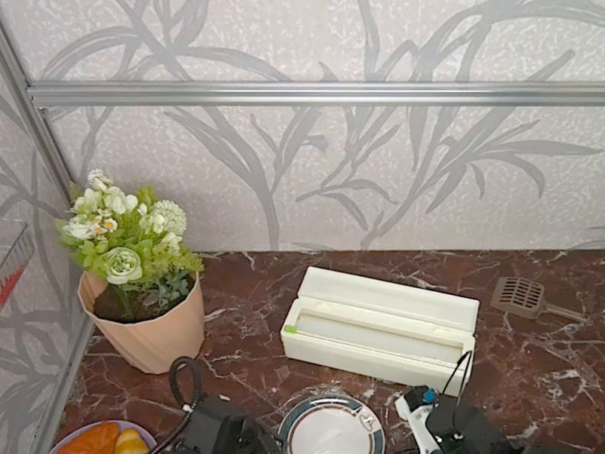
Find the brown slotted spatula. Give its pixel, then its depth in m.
(521, 296), 1.127 m
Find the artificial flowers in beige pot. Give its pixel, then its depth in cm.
(139, 285), 92.8 cm
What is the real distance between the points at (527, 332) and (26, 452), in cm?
96.1
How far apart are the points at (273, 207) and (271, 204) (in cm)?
0.7
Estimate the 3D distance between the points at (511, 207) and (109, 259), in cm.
80.7
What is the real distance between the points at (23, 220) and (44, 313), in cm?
17.8
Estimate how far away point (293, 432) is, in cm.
95.3
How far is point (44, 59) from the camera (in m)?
0.931
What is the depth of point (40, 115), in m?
0.973
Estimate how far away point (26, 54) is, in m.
0.917
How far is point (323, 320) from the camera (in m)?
1.042
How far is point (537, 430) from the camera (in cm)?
96.7
